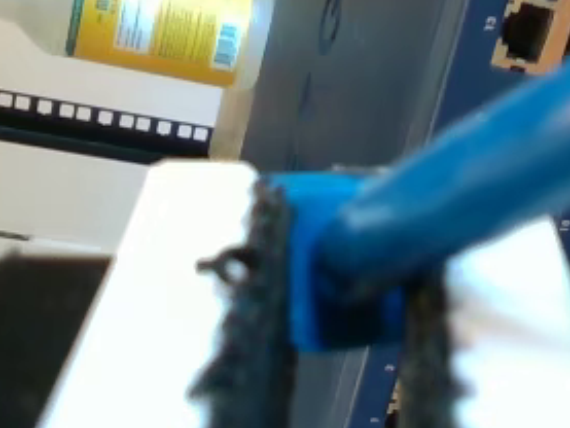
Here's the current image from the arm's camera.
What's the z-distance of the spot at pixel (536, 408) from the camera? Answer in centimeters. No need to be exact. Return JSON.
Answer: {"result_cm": 8}
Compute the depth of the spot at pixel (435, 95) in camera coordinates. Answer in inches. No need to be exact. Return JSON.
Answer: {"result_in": 11}
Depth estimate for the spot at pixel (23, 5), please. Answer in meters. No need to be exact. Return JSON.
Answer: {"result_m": 0.71}
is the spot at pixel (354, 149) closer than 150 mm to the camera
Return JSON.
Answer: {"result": false}
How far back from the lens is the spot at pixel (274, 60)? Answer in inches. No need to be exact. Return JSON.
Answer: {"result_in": 19}
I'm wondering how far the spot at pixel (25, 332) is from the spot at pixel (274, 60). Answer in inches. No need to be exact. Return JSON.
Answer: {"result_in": 16}
